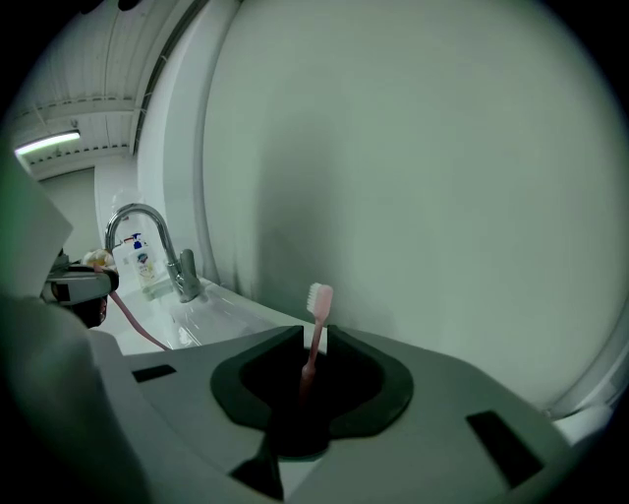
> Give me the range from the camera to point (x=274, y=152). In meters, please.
0.297 m
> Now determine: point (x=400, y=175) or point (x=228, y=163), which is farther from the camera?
Point (x=228, y=163)
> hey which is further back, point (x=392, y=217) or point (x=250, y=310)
Point (x=250, y=310)
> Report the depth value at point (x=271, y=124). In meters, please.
0.281 m
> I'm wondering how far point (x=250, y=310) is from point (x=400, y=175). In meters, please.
0.362 m
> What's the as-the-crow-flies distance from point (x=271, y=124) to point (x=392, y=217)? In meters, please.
0.341 m
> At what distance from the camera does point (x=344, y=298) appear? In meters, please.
0.314 m
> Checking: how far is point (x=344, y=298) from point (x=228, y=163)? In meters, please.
0.504 m
